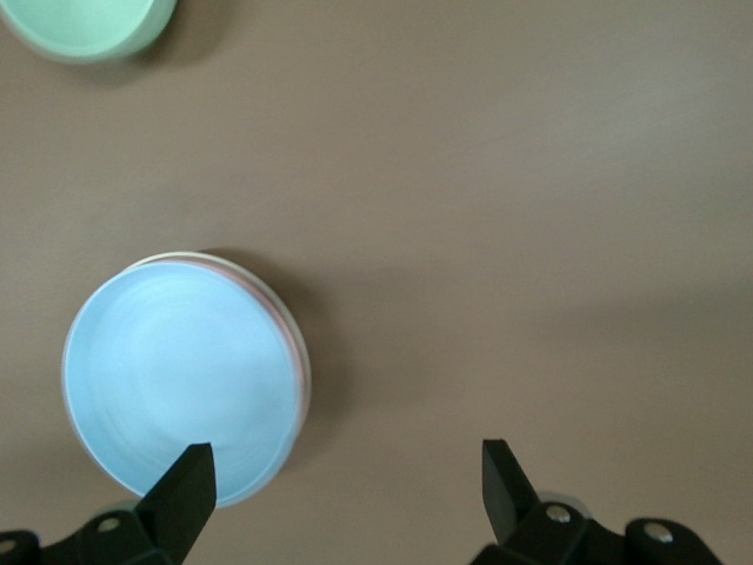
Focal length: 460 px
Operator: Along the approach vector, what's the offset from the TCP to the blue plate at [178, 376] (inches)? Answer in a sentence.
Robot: To be level with the blue plate at [178, 376], the gripper must still advance 7.5 inches.
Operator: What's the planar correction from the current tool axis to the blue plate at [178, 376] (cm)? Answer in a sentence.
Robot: To line the gripper up with the blue plate at [178, 376] in its own frame, it should move 14.6 centimetres left and 3.5 centimetres down.
